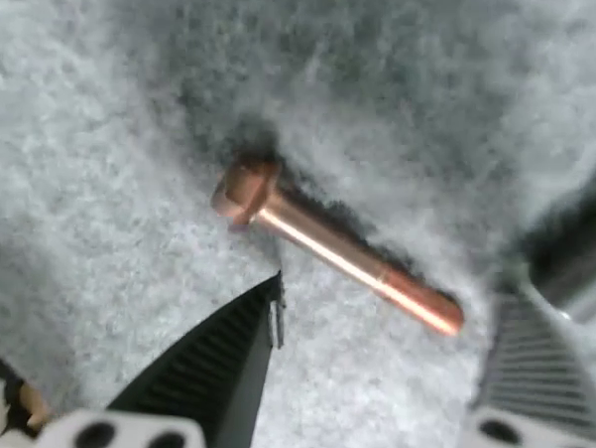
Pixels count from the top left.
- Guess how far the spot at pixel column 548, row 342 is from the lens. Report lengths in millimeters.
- Around 104 millimeters.
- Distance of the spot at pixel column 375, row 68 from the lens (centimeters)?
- Around 11 centimeters.
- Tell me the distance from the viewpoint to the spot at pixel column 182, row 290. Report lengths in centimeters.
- Around 15 centimeters.
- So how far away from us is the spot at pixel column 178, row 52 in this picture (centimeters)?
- Around 11 centimeters.
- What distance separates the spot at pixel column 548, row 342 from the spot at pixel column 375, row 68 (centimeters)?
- Around 8 centimeters.
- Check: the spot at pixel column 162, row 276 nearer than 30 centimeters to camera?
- Yes.
